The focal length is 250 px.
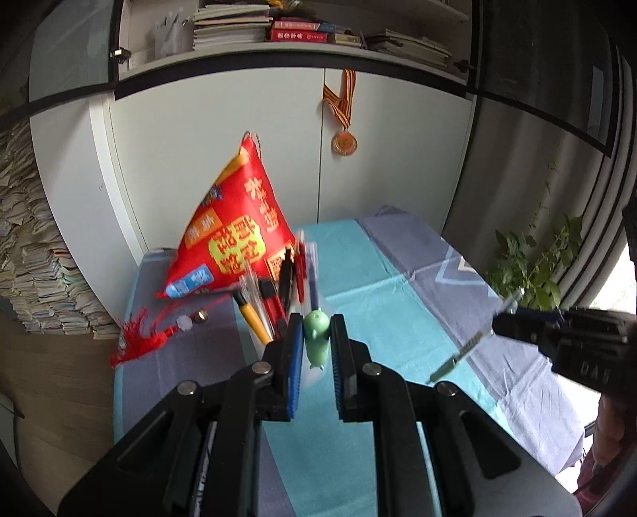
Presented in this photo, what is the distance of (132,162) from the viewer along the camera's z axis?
42.8 cm

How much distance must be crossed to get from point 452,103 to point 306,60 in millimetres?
464

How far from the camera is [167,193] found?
1.690 feet

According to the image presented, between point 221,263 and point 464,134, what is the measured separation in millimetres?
842

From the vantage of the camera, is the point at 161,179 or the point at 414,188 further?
the point at 414,188

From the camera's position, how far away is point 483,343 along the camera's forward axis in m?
0.27

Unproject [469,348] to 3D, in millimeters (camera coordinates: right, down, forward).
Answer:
(125, 74, 166)

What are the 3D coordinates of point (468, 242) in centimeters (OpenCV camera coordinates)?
(58.7, -6.9, 83.8)

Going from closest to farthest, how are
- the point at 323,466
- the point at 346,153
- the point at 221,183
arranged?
the point at 323,466 < the point at 221,183 < the point at 346,153

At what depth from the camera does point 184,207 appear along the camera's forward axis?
0.56 m

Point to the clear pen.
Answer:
(464, 351)

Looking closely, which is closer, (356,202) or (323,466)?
(323,466)

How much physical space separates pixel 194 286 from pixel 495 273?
64.2 centimetres

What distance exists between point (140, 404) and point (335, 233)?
1.349ft

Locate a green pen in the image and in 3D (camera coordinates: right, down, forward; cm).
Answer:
(317, 351), at (-0.1, 4.7, 11.9)

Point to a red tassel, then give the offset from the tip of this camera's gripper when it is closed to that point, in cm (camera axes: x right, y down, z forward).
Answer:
[135,338], offset (-24.4, 7.0, 11.2)

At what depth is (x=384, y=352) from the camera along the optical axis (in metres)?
0.27

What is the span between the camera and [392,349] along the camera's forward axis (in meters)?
0.27

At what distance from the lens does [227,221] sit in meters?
0.25

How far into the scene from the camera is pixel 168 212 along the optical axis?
54.7 cm
